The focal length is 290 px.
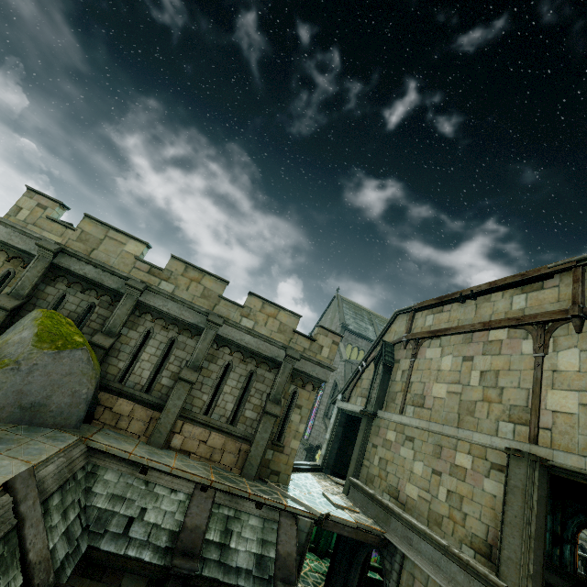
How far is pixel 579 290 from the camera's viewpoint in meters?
8.91

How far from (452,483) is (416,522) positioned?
184 centimetres

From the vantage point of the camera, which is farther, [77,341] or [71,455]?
[77,341]

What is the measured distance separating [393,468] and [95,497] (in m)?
10.6

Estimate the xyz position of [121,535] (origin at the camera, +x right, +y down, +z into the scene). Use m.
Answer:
(-4.42, 6.21, 7.55)

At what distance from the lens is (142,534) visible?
25.4 feet

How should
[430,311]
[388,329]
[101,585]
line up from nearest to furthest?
1. [101,585]
2. [430,311]
3. [388,329]

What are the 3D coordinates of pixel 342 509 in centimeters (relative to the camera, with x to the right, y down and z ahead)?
(190, 835, 1135)

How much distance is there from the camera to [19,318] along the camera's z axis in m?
10.2

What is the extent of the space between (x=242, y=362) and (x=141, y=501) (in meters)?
5.35

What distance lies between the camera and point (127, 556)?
23.9ft

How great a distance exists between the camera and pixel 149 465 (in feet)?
28.8

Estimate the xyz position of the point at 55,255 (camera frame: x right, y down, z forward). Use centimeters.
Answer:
(-866, -139, 1068)

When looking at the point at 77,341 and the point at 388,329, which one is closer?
the point at 77,341

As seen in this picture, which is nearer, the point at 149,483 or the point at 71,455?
the point at 71,455

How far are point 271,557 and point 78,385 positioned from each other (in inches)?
304

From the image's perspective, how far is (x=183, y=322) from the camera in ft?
38.5

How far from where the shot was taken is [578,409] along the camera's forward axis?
7.80 m

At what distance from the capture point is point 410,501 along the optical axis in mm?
10852

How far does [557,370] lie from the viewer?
8664 millimetres

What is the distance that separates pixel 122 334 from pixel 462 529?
1294 cm

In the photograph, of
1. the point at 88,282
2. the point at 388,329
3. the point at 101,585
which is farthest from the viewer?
the point at 388,329

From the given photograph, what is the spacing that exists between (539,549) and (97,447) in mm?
11834
